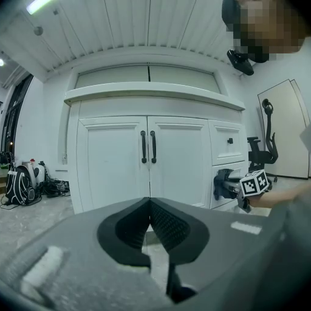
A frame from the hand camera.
What distance separates the cabinet doors at x=144, y=166 from the camera? A rough figure will do. Answer: 333 millimetres.
What distance separates pixel x=152, y=80 from the camera? A rough figure will do. Answer: 1501 millimetres.
What distance separates pixel x=213, y=89 from the camera? A rough figure will do. Answer: 1690 millimetres.
What distance separates pixel x=72, y=166 from the camera? A rough figure will do. Answer: 274 millimetres.
What distance separates pixel x=70, y=149 from the camera? A rough figure will do. Answer: 273 millimetres.
What distance separates pixel x=154, y=83 from the camera? A rough figure will do. Answer: 312 millimetres.
how far is pixel x=70, y=149 from pixel x=151, y=73 in real life
A rough figure will do. Answer: 2103 millimetres.
